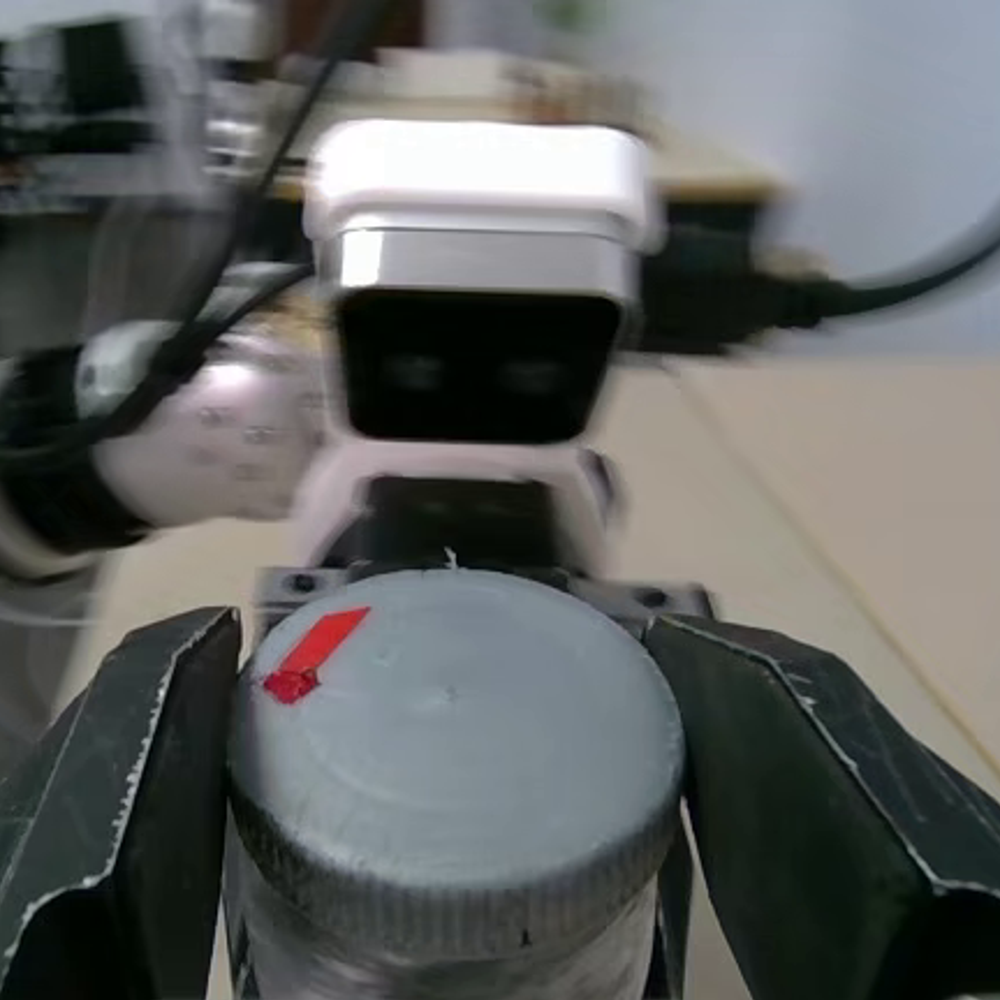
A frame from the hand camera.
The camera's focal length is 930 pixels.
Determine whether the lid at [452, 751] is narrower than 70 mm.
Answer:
Yes.
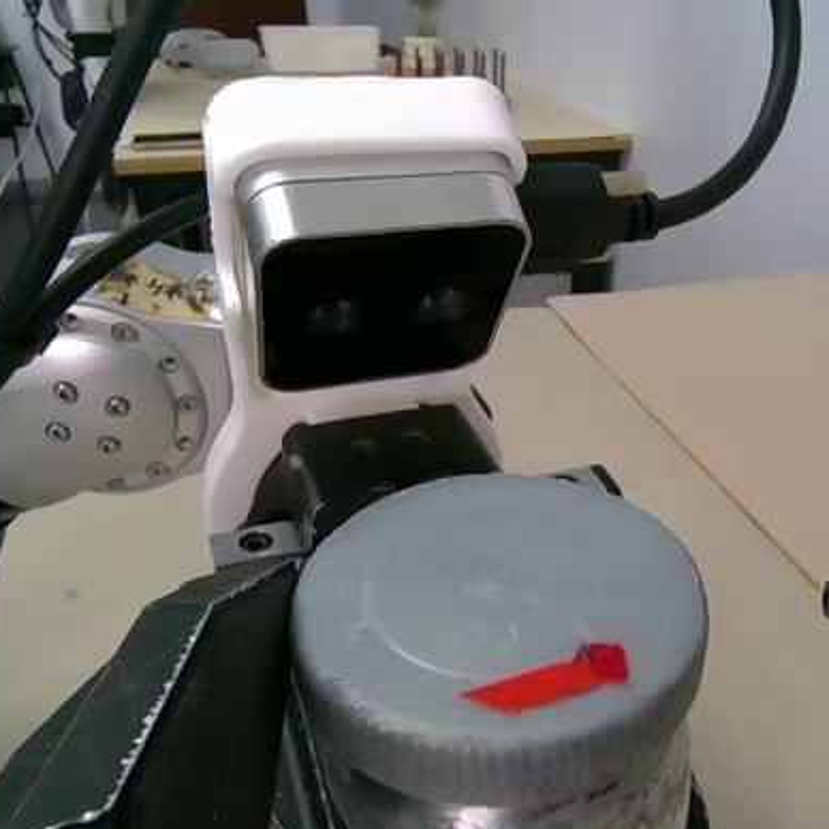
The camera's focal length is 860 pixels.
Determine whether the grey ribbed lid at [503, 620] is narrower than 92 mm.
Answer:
Yes.
